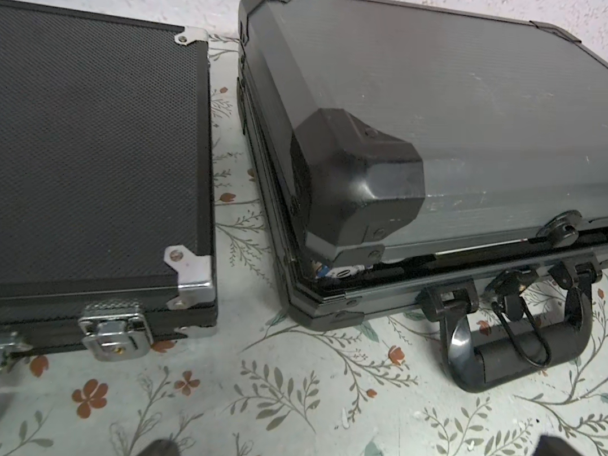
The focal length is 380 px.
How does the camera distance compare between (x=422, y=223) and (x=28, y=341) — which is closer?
(x=422, y=223)

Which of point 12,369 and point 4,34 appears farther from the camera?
point 4,34

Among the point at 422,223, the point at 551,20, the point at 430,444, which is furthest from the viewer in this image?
the point at 551,20

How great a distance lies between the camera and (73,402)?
8.12 inches

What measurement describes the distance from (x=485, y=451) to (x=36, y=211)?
26.4cm

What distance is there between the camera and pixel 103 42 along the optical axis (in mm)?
271

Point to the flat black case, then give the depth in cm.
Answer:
[27,142], 21.8 cm

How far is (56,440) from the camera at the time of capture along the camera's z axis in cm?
19.6

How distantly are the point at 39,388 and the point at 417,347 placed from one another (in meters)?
0.205

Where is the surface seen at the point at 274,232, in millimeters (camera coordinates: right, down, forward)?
(-16, 3, 238)

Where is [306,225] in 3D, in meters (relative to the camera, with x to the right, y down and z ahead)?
(0.002, -0.001, 0.164)

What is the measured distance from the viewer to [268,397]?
0.215 metres

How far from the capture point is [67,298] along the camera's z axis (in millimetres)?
180

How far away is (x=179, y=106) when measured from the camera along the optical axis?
0.818ft

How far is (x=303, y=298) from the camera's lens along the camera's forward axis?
0.206 metres

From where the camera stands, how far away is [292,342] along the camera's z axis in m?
0.234

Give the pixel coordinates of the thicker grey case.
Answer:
(467,101)

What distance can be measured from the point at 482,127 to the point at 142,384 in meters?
0.216

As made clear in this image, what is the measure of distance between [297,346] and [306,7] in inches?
7.60
